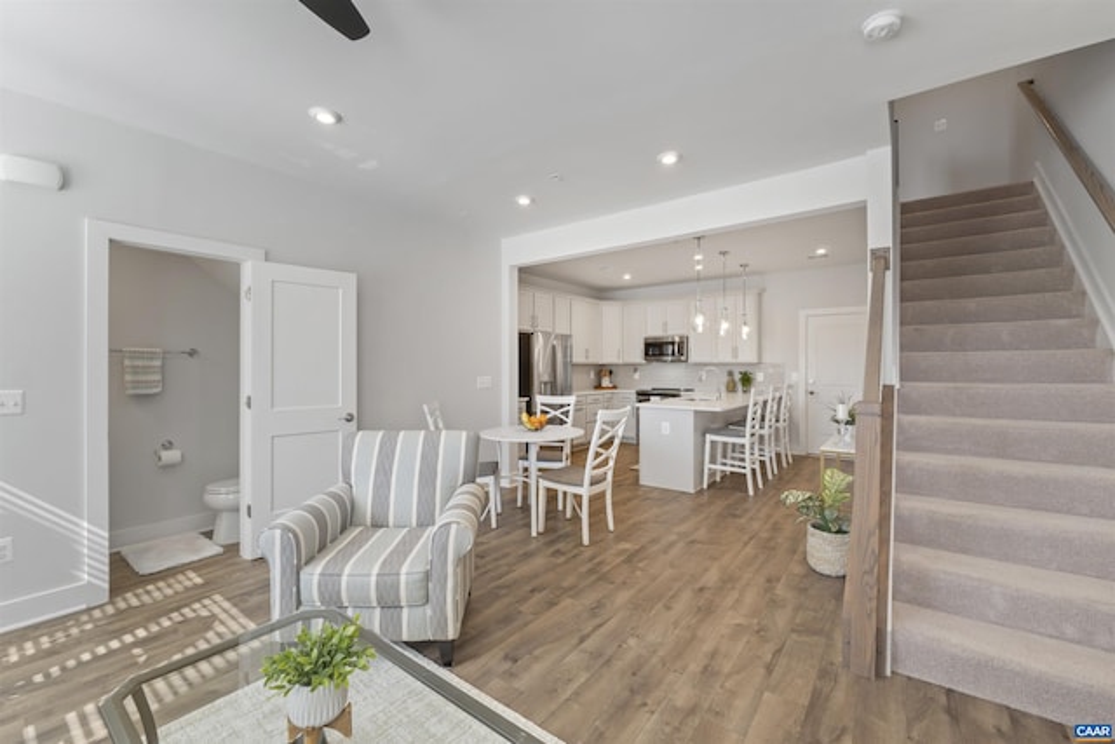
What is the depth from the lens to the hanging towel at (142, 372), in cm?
337.3
